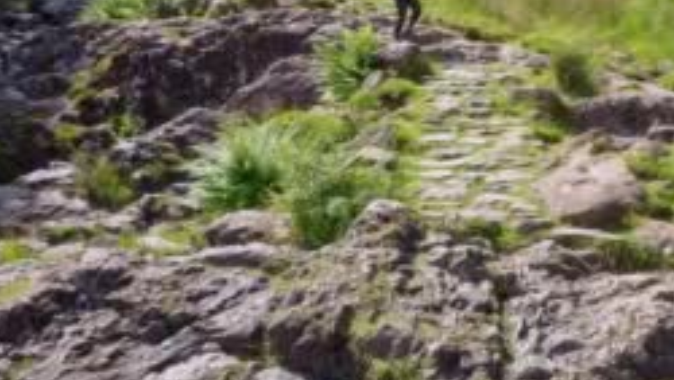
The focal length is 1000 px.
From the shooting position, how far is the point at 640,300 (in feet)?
25.7

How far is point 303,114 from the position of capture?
14.0m

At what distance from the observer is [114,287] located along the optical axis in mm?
8830

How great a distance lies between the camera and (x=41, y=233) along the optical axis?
489 inches

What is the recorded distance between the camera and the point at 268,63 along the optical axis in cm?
1812

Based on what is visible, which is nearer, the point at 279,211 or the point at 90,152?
the point at 279,211

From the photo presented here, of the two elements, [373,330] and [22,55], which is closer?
[373,330]

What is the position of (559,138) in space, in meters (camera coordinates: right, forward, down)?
(2.79, 12.28, -0.64)

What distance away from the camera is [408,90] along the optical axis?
14459 millimetres

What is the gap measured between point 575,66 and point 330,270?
7493 millimetres

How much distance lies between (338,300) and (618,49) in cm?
1129

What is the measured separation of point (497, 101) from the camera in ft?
44.6

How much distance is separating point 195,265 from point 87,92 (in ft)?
35.3

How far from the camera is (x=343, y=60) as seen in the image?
1538 centimetres

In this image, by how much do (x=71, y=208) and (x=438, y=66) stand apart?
583 cm

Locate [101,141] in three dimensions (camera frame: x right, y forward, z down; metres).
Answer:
(-3.66, 16.68, -0.78)

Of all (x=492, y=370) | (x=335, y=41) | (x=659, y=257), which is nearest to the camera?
(x=492, y=370)

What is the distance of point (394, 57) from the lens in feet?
50.8

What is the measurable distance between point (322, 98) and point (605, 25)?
7267mm

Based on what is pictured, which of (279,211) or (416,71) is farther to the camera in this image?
(416,71)

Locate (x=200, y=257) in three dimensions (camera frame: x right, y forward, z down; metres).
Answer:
(-1.19, 9.38, 0.61)

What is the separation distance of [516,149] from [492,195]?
1645 millimetres

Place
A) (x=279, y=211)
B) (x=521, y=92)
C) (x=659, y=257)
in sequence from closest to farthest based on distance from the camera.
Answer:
(x=659, y=257)
(x=279, y=211)
(x=521, y=92)
